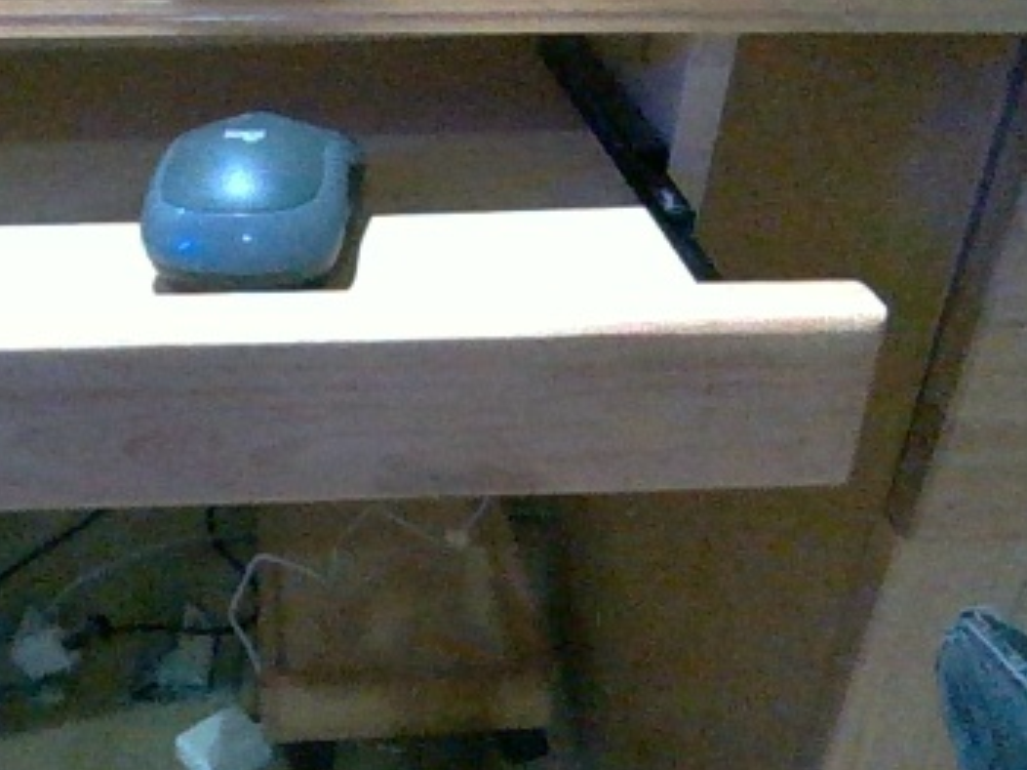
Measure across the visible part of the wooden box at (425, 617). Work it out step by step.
Real size ≈ 25.2 cm
Opposite edges: (252, 628), (550, 610)
Apparent size = √((550 - 252)² + (628 - 610)²) = 299 px
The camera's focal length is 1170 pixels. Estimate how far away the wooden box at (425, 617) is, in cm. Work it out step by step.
Depth = focal length · real size / apparent size = 1170 · 25.2 / 299 = 98.6 cm
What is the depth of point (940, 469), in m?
0.432
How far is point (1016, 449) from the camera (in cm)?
42.7
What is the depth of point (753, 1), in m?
0.329
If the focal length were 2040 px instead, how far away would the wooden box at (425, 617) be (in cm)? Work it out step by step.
Depth = focal length · real size / apparent size = 2040 · 25.2 / 299 = 171.9 cm
